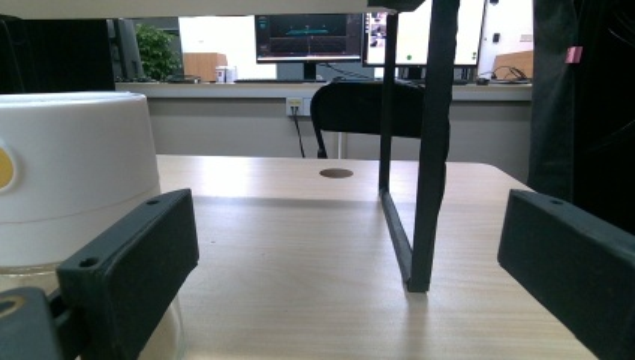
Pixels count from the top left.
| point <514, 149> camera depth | 1.49 meters |
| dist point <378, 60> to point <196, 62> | 3.08 meters |
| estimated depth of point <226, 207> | 0.37 meters |
